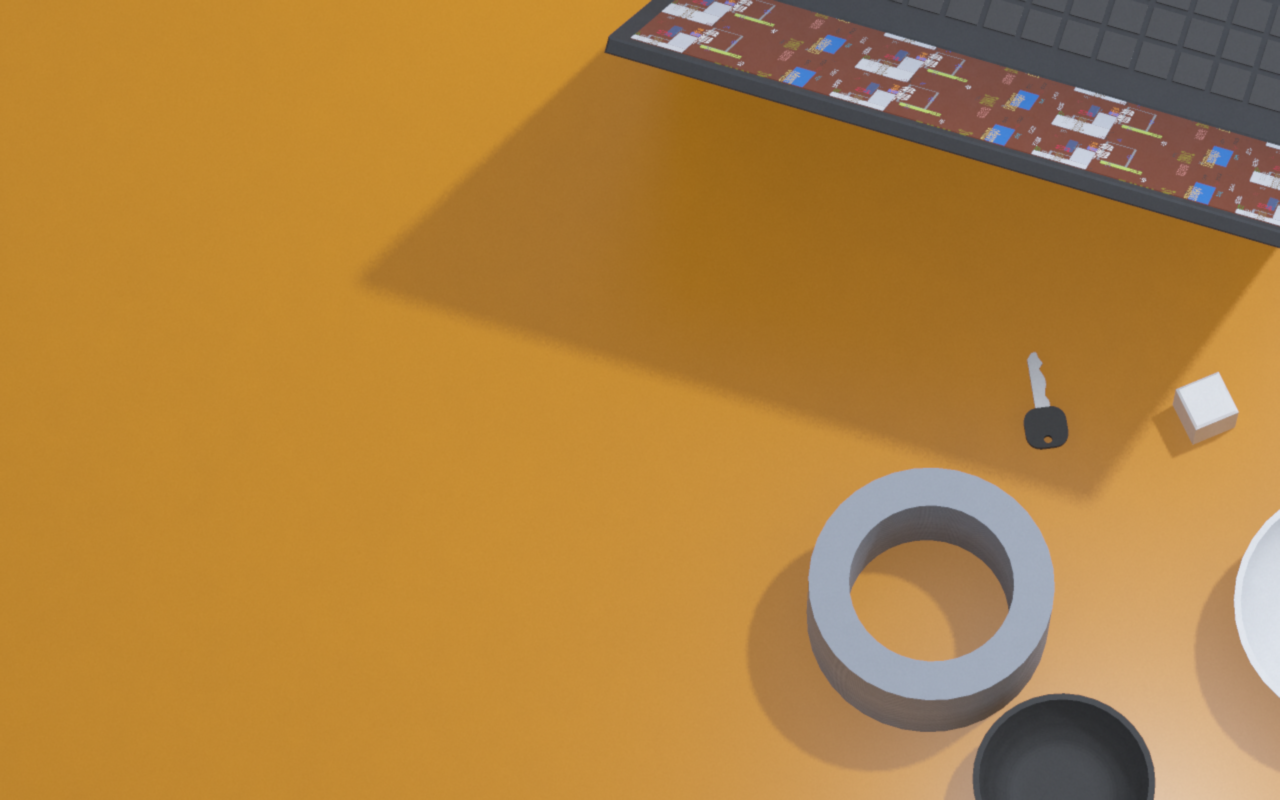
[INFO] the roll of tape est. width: 0.4 feet
